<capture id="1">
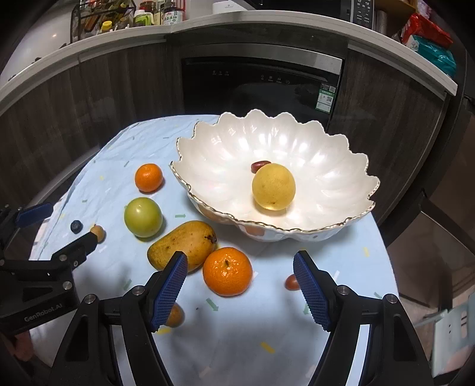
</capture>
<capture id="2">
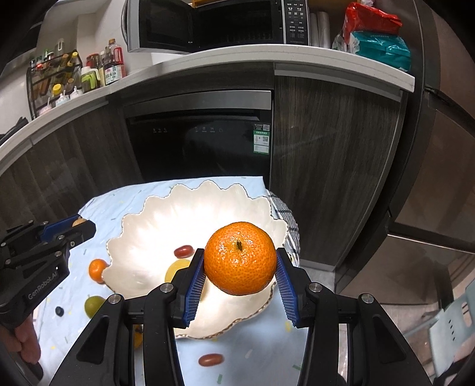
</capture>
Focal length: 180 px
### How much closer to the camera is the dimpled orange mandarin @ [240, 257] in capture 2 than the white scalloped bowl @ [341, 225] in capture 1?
44 millimeters

